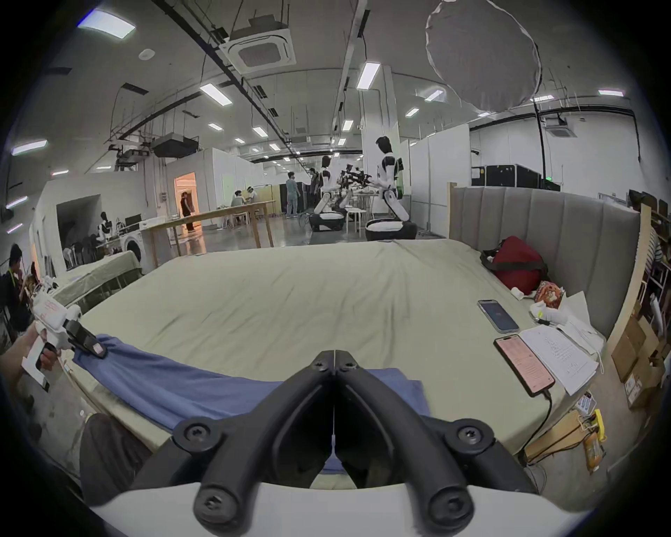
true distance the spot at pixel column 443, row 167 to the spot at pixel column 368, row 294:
302.8 cm
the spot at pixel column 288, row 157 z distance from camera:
709.3 cm
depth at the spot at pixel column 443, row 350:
33.5 cm
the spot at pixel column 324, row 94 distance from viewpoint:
546.1 cm
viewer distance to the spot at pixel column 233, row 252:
118.4 cm
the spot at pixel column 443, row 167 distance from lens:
254.6 cm
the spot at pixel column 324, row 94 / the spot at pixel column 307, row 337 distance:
830.7 cm
